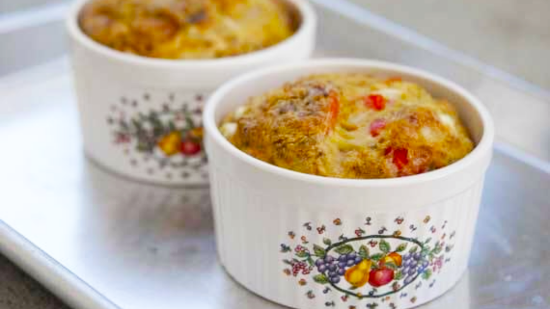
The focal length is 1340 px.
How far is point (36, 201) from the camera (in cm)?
53.3
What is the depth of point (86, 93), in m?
0.548
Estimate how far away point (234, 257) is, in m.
0.482
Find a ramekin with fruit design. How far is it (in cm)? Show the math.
Location: (344, 213)
Opposite edges: (212, 198), (476, 218)
Span in pixels = sqrt((476 - 212)**2 + (218 - 198)**2) = 265 px
Actual span ~ 9.0 cm
Depth = focal length * actual span / span in pixels = 1340 * 9.0 / 265 = 45.5 cm
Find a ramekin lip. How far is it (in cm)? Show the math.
Location: (335, 181)
Opposite edges: (203, 115), (493, 137)
Span in pixels = sqrt((493 - 203)**2 + (137 - 115)**2) = 291 px
Actual span ~ 10.1 cm
Depth = focal length * actual span / span in pixels = 1340 * 10.1 / 291 = 46.5 cm
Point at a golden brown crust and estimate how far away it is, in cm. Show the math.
Location: (351, 129)
Opposite edges: (223, 122), (467, 135)
Span in pixels = sqrt((467 - 223)**2 + (135 - 122)**2) = 244 px
Actual span ~ 8.5 cm
Depth = focal length * actual span / span in pixels = 1340 * 8.5 / 244 = 46.7 cm
